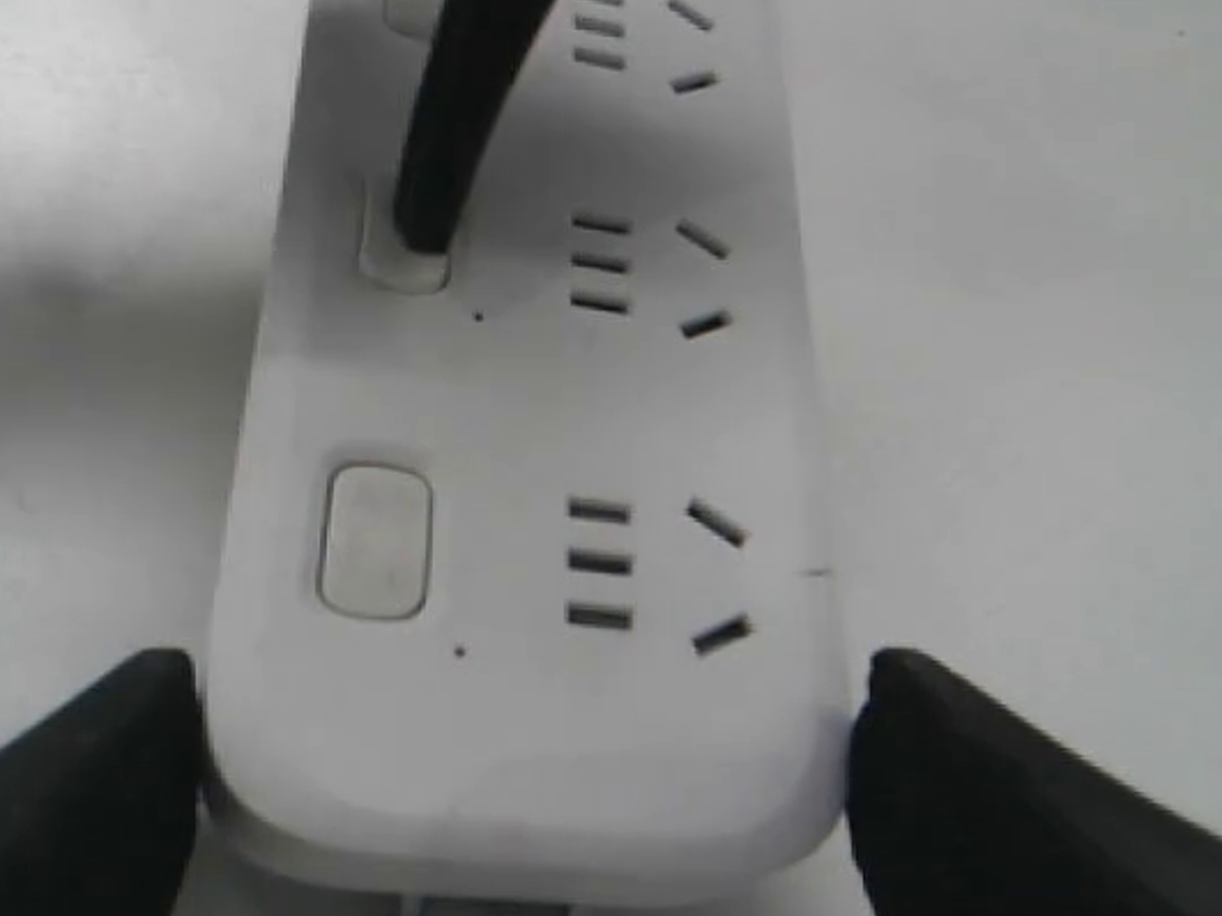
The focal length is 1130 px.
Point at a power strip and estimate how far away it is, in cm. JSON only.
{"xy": [530, 663], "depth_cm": 11.9}
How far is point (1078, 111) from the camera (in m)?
0.240
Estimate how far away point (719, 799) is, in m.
0.118
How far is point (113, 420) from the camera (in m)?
0.154
